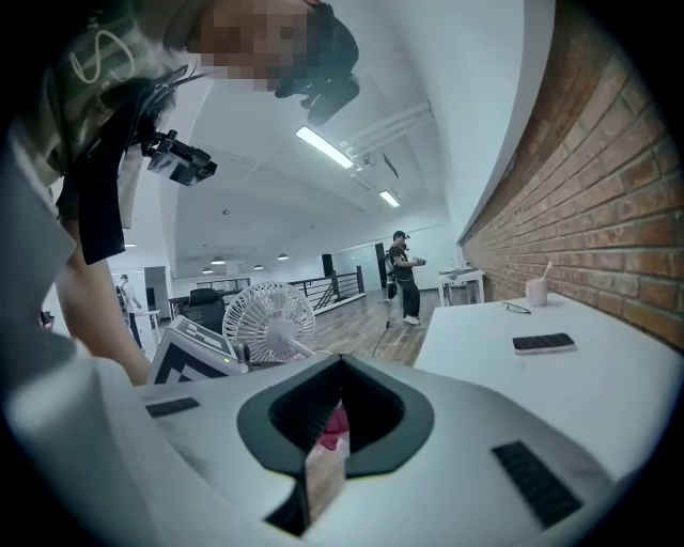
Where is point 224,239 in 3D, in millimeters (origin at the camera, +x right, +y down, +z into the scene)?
(-3284, -933, 3965)

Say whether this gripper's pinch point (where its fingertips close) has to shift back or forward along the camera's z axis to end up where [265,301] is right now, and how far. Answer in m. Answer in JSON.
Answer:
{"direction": "forward", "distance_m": 0.109}

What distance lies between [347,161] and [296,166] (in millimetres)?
1004

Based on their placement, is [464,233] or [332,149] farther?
[464,233]

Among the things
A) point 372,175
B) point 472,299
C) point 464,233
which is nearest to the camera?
point 472,299

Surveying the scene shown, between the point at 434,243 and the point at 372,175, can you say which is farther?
the point at 434,243

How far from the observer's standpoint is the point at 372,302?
438.0 cm

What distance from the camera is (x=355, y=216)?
467.8cm

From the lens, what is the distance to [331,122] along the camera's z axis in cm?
171.6

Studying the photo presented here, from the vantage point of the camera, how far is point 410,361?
144.7 cm

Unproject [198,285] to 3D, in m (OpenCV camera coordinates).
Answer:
(-3.954, 0.367, 3.616)

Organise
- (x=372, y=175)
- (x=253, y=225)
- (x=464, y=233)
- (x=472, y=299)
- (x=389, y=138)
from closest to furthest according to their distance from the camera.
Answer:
(x=389, y=138) → (x=472, y=299) → (x=464, y=233) → (x=372, y=175) → (x=253, y=225)

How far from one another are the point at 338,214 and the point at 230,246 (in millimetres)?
3316

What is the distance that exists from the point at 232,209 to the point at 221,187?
31.66 inches

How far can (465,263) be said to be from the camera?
2.822 m

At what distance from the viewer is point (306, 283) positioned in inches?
165.17

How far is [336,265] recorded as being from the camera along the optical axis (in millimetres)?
4625

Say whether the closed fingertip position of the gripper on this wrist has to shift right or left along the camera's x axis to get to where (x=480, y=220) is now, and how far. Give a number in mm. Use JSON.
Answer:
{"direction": "right", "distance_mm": 1653}

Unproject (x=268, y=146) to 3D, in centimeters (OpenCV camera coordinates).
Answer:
(-111.5, -195.6, 200.6)

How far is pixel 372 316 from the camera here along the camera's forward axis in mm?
3181

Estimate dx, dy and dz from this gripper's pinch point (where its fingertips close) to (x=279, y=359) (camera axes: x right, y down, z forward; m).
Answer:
(-0.082, 0.074, 0.103)

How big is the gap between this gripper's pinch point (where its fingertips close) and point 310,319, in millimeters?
159

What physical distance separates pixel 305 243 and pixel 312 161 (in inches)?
94.46

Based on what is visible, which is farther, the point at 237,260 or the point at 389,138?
the point at 237,260

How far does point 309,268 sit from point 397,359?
3.449 m

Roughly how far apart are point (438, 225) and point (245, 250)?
554.6cm

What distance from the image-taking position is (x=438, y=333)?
45.9 centimetres
